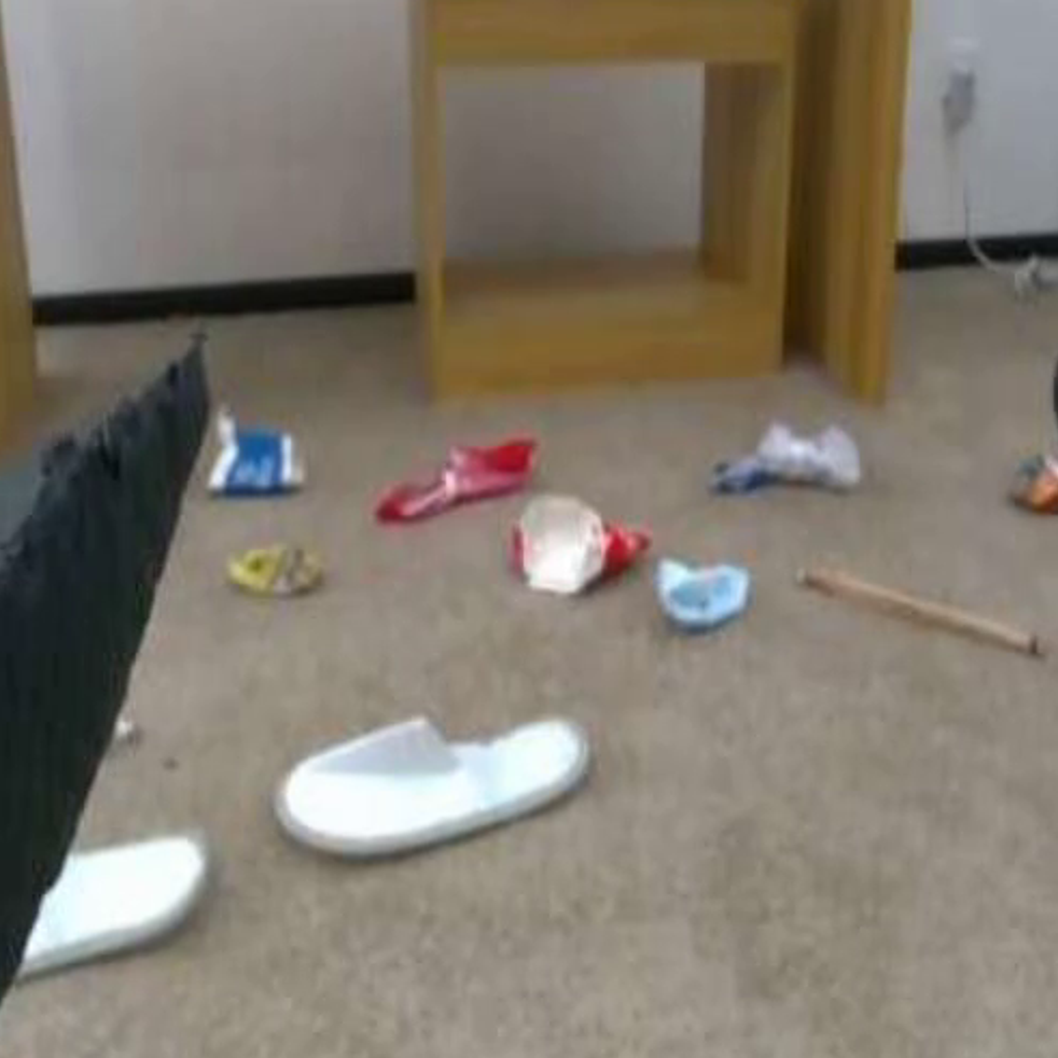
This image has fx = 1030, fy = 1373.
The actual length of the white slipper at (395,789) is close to 259 millimeters.
